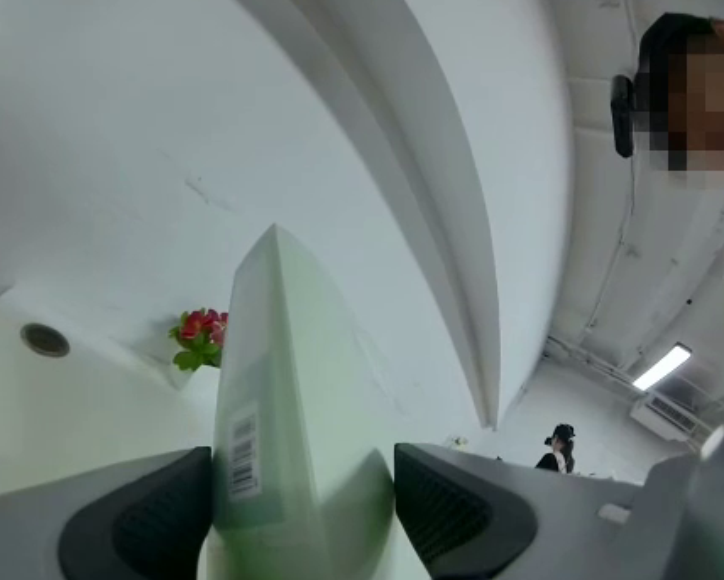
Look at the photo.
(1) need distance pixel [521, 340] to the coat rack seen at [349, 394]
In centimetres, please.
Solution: I'd need a view that shows the coat rack, and this one doesn't.
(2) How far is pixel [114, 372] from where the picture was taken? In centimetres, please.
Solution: 24.6 cm
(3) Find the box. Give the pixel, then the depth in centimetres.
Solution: [285, 457], 5.8 cm
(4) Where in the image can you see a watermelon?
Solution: I can't answer that: there isn't a watermelon in the photo.
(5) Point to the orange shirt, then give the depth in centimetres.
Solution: I can't see the orange shirt here.
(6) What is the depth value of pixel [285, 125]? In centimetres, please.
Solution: 41.0 cm
